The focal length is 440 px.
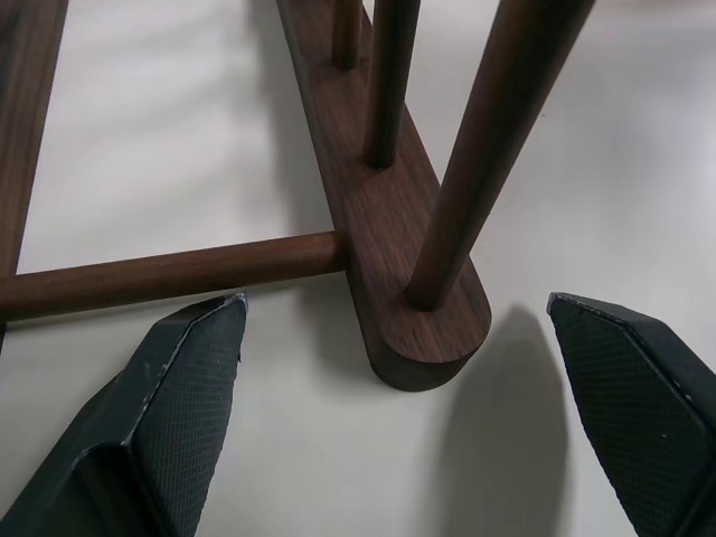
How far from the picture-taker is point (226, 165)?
13.0cm

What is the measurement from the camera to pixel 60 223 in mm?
117

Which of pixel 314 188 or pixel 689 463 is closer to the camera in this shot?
pixel 689 463

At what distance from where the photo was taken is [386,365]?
0.090 m

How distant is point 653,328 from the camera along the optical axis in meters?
0.074

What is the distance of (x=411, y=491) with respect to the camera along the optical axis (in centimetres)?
8.7

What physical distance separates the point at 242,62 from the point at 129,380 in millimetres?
130

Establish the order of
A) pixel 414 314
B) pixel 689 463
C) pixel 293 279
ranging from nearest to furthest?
pixel 689 463, pixel 414 314, pixel 293 279

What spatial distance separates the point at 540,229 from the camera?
120mm

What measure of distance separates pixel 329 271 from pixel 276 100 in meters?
0.072

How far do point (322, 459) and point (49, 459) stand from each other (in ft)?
0.157

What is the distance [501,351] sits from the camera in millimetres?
104

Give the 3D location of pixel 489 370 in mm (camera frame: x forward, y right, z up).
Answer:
(102, 30, -23)

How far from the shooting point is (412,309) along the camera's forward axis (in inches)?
3.48

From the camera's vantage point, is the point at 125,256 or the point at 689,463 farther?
the point at 125,256

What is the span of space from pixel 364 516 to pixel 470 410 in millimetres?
32

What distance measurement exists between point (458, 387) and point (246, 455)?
47 mm

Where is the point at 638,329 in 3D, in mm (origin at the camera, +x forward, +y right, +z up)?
(73, 47, -10)

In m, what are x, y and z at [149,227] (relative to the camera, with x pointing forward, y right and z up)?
(0.117, -0.056, 0.012)

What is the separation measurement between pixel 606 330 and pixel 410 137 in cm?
6.5

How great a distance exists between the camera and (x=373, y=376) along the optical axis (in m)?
0.099

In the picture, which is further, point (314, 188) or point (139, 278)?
point (314, 188)

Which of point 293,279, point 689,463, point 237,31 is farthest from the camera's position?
point 237,31
